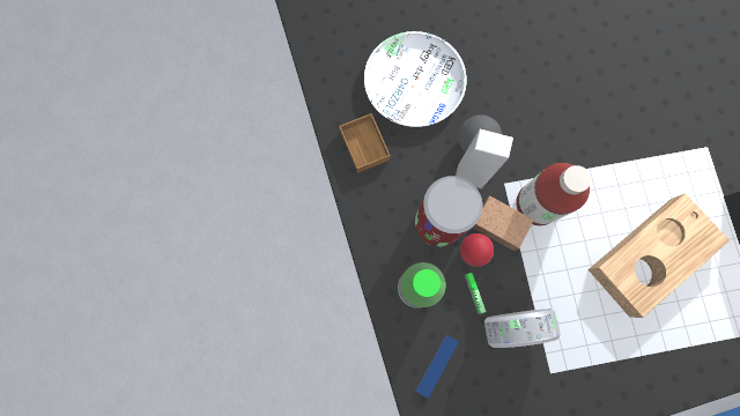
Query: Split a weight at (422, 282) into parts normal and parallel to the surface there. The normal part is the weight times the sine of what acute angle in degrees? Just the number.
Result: 90
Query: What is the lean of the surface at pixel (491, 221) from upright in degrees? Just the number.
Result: 90
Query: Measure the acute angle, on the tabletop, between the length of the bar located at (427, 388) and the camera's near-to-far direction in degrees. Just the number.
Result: 31
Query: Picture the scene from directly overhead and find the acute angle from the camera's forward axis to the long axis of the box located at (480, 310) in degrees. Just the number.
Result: 17
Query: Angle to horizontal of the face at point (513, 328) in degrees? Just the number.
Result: 27
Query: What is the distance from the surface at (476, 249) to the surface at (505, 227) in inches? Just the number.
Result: 2
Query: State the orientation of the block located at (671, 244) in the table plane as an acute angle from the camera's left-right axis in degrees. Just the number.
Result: 38
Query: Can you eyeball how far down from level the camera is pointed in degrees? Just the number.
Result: 78
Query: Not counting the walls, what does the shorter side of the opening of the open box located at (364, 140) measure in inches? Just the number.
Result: 2
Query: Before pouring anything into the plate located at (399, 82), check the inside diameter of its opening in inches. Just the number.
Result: 5
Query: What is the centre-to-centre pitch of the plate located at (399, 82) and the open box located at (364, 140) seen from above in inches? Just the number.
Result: 5
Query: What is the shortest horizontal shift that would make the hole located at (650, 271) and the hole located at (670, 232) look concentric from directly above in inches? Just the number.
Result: 2
